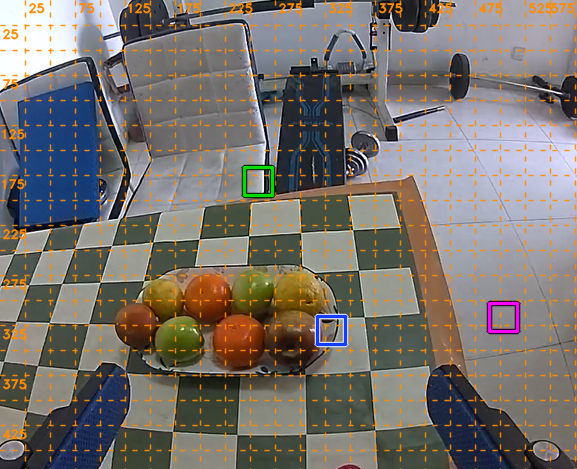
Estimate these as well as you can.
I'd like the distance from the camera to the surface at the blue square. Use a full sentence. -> The surface at the blue square sits 1.5 feet from the camera.
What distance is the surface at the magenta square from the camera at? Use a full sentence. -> From the lens, the surface at the magenta square is about 3.9 feet away.
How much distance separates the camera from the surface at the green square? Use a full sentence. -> In camera coordinates, the surface at the green square has a depth of 3.6 feet.
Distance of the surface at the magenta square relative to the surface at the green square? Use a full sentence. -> As the crow flies, the surface at the green square to the surface at the magenta square is 3.1 feet.
